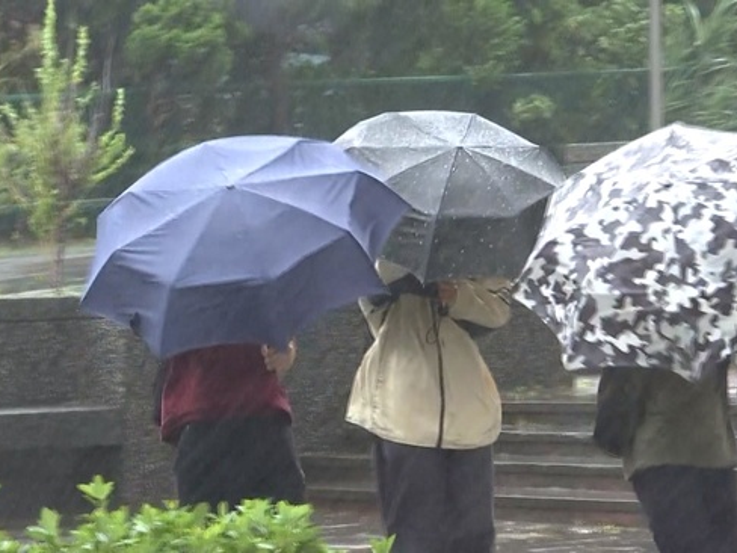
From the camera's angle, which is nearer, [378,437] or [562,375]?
[378,437]

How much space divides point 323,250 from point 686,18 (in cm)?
1683

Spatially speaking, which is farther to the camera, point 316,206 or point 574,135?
point 574,135

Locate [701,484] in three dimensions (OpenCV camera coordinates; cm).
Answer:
(107, 66, 1197)

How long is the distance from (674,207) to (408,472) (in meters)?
1.69

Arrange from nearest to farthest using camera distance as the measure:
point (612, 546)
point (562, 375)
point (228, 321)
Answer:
point (228, 321) → point (612, 546) → point (562, 375)

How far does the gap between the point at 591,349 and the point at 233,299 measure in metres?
1.13

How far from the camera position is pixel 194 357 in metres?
12.2

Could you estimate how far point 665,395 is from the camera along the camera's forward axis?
39.2 ft

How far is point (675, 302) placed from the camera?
11.2 meters

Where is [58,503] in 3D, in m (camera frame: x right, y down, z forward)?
(-1.66, 1.21, 20.03)

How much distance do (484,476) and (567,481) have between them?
746 cm

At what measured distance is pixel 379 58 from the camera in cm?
2659

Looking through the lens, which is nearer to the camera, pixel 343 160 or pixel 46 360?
pixel 343 160

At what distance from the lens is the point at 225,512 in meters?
9.32

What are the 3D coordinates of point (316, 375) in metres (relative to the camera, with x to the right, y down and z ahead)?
(-0.30, 0.58, 21.88)

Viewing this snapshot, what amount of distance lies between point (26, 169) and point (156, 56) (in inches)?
192

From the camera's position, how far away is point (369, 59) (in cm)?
2653

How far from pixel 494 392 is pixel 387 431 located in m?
0.56

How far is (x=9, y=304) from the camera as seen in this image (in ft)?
65.0

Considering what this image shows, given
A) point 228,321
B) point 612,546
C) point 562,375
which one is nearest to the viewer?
point 228,321

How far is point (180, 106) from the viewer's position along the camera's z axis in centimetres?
2584

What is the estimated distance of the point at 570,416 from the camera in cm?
2191
